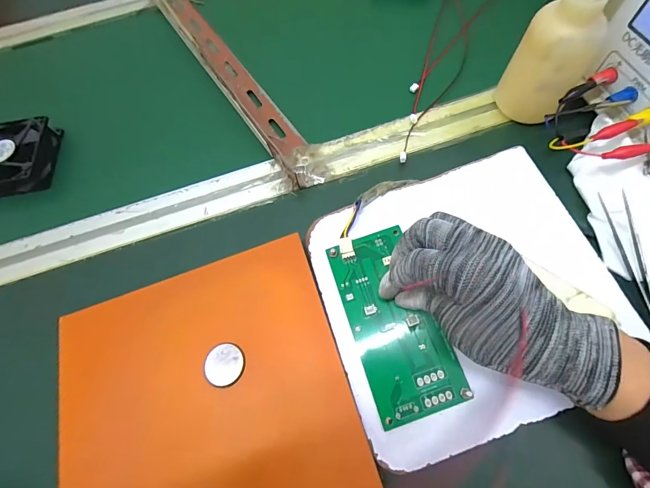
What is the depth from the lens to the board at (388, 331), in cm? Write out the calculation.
Edge pixels: (368, 234), (429, 415)
Physical span across the line of sight ≈ 14.3 cm
Apparent span = √((429 − 368)² + (415 − 234)²) = 191 px
Focal length ≈ 350 px
Distance from the camera = focal length × physical span / apparent span = 350 × 14.3 / 191 = 26.2 cm
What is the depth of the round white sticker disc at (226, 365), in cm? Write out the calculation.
Edge pixels: (223, 343), (223, 388)
Physical span across the line of sight ≈ 3.3 cm
Apparent span = 388 − 343 = 45 px
Distance from the camera = focal length × physical span / apparent span = 350 × 3.3 / 45 = 25.7 cm
